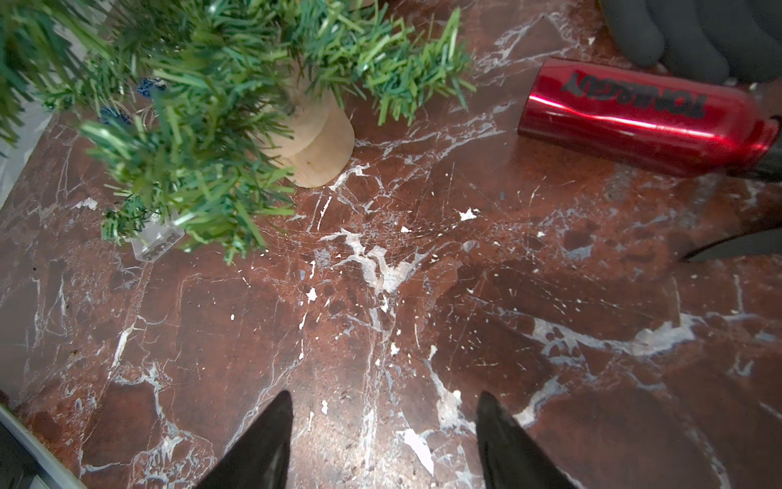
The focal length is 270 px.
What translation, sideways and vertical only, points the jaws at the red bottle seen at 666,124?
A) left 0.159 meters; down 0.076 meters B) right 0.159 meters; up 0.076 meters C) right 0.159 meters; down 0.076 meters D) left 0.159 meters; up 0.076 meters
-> B
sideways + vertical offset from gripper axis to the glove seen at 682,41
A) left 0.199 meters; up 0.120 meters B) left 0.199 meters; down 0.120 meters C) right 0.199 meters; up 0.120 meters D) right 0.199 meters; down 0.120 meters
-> C
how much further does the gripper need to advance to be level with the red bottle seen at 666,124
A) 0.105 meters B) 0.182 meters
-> A
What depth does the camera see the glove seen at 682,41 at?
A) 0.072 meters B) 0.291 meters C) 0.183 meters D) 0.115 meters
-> C
